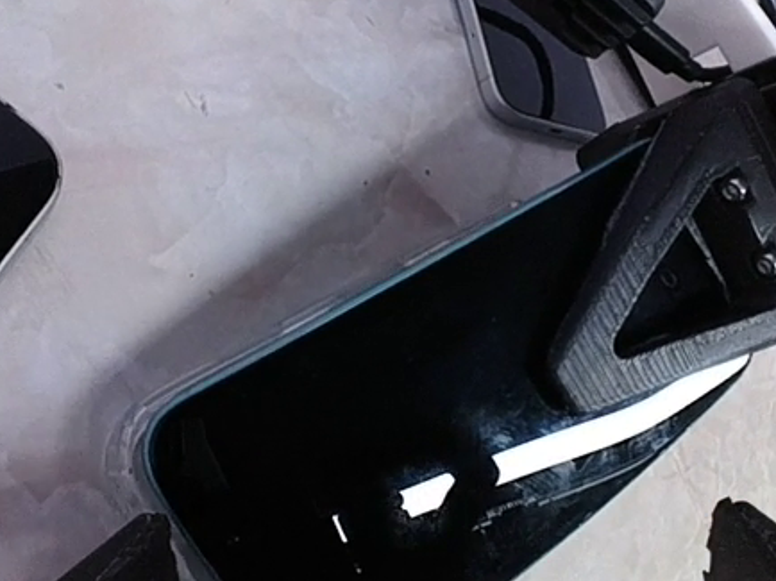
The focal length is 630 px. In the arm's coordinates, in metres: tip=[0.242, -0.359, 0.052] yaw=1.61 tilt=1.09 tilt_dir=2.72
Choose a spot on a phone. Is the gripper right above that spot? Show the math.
Phone: pixel (537, 86)
Going straight down, the gripper lands at: (369, 549)
Error right in the image ≈ 0.083 m
Error up in the image ≈ 0.163 m
Image right, in the arm's axes = (cos(yaw), sin(yaw)) = (cos(1.61), sin(1.61)) = (-0.039, 0.999)
Image up, in the arm's axes = (-sin(yaw), cos(yaw)) = (-0.999, -0.039)
Move = error right * image right + error up * image up = 0.083 * (-0.039, 0.999) + 0.163 * (-0.999, -0.039) = (-0.166, 0.077) m
Target = tip + move = (0.242, -0.359) + (-0.166, 0.077) = (0.076, -0.282) m
Distance to move = sqrt((-0.166)^2 + 0.077^2) = 0.183 m
Lined up (within 0.02 m)? 0.183 >= 0.02, so no
